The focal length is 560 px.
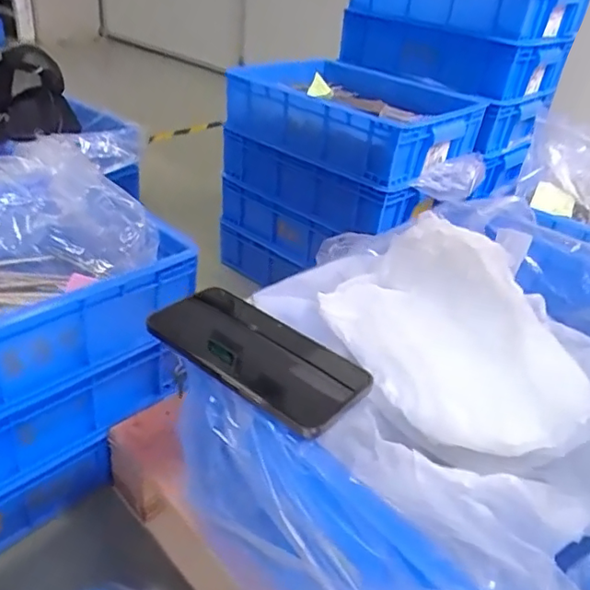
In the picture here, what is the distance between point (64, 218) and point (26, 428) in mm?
259

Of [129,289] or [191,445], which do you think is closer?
[191,445]

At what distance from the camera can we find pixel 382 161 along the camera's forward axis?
34.82 inches

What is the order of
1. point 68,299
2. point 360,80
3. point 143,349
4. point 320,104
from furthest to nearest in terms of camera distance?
1. point 360,80
2. point 320,104
3. point 143,349
4. point 68,299

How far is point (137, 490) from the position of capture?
0.682 m

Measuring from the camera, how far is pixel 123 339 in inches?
25.54

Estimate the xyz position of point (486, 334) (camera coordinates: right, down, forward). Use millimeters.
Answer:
(151, 31, 443)

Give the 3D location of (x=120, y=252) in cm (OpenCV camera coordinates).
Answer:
(-20.5, -5.0, 65.1)

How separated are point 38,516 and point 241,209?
69.4cm

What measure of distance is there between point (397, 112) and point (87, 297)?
2.291 ft

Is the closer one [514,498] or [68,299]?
[514,498]

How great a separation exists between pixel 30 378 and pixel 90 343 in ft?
0.229

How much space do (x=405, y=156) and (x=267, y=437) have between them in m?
0.643

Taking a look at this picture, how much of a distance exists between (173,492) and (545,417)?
1.289 feet

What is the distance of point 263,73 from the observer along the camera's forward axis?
1032mm

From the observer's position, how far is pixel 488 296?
1.459 feet

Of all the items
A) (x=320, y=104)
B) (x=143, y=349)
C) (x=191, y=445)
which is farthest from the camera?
(x=320, y=104)

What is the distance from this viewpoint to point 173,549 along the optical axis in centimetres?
66.0

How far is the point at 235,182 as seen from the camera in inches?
44.78

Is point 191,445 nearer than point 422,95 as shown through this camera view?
Yes

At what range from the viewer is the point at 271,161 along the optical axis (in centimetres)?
104.2

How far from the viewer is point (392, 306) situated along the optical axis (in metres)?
0.483

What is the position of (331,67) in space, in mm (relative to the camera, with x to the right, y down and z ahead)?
(83, -513, 1250)
